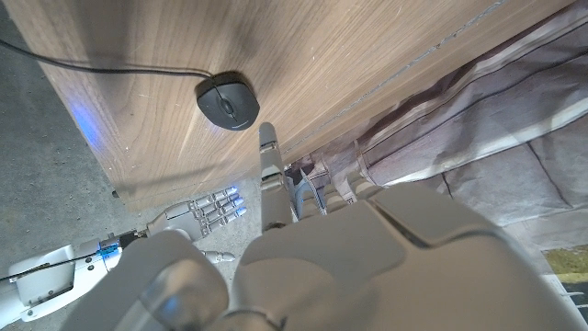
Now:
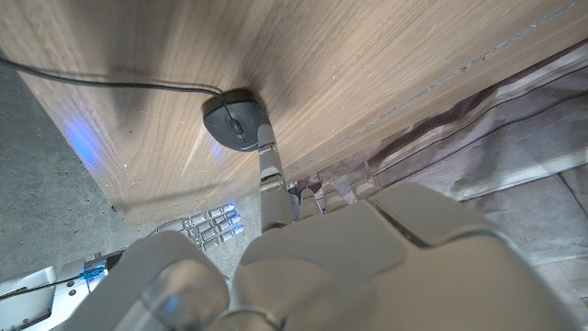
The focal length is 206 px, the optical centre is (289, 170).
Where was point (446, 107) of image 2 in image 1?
[429, 83]
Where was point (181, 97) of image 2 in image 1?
[176, 80]
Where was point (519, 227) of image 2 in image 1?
[491, 193]
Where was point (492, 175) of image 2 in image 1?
[470, 146]
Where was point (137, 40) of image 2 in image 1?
[137, 32]
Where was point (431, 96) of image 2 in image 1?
[411, 73]
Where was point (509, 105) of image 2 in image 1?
[486, 79]
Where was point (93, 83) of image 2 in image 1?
[100, 70]
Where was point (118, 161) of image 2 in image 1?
[121, 143]
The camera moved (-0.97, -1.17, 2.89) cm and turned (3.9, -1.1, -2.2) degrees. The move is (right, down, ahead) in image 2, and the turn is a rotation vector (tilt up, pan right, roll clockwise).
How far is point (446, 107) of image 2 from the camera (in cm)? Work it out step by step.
Match in image 1: (429, 83)
Lens distortion: small, but non-square pixels can throw off triangulation
Estimated depth ≈ 53.1 cm
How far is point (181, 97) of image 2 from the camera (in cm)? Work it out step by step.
Match in image 1: (176, 80)
Lens distortion: small, but non-square pixels can throw off triangulation
Estimated depth ≈ 17.1 cm
